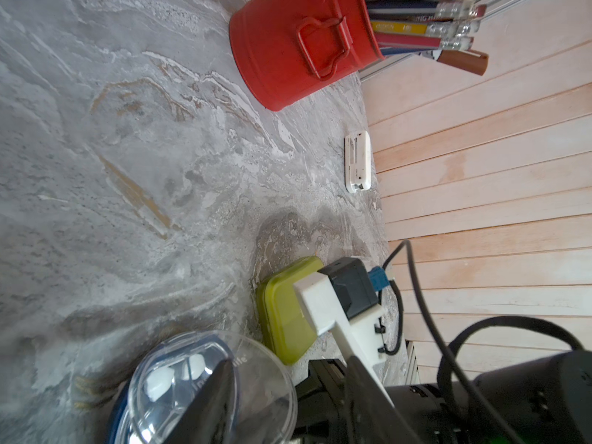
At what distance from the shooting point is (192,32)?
191mm

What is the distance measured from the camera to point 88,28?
0.430ft

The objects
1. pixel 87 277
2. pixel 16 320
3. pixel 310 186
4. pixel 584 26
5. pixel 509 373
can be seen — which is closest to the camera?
pixel 16 320

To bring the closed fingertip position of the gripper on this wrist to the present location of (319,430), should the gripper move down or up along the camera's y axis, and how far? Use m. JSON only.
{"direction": "down", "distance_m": 0.067}

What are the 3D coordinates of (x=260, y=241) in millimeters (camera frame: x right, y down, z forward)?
(-32, 17, 221)

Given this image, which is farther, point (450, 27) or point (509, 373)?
point (450, 27)

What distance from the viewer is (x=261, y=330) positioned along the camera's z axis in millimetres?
204

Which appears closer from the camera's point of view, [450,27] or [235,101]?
[450,27]

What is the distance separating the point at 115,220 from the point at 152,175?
0.110 feet

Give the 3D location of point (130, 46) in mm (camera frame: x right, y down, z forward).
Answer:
(-100, -99, 149)

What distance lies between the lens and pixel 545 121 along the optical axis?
54.7 centimetres

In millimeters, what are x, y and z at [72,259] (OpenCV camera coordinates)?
(-102, 16, 110)

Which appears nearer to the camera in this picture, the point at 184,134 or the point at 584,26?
the point at 184,134

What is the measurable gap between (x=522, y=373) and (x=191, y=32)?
0.30 meters

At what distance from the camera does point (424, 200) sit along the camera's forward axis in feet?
2.21

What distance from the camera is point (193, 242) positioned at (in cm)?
16.4

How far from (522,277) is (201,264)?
0.73m

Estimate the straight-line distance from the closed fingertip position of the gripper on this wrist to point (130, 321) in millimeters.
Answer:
89

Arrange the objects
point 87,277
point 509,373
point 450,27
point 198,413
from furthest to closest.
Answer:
1. point 450,27
2. point 509,373
3. point 87,277
4. point 198,413

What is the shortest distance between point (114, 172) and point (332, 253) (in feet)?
0.88

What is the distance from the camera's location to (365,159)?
42.1 cm

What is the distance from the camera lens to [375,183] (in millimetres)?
609

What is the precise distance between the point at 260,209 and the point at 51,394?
6.52 inches

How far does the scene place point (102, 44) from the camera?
0.14m

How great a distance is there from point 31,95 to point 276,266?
185 mm

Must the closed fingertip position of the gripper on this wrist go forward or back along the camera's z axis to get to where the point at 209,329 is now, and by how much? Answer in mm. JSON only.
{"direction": "forward", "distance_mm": 69}

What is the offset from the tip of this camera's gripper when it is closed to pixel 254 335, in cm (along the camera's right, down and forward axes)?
(-3.1, 3.3, 10.3)
